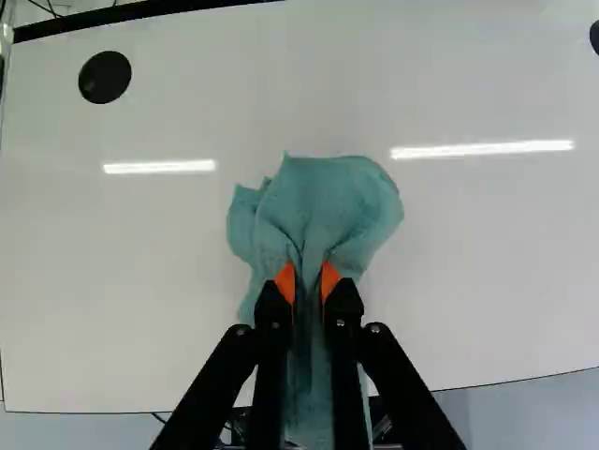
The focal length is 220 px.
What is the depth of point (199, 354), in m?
0.305
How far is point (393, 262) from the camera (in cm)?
31.0
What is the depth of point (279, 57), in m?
0.331
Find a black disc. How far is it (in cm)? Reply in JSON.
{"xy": [105, 77], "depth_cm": 33.4}
